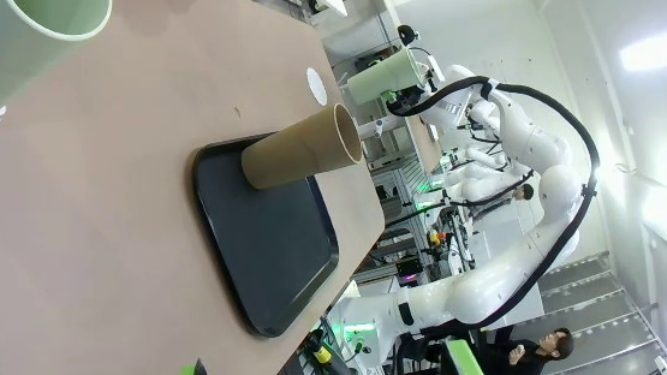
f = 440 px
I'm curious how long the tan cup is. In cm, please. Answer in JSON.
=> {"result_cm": 17.1}
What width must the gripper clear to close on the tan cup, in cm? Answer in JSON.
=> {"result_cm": 7.1}
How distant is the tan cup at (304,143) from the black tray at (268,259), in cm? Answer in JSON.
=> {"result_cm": 17.4}
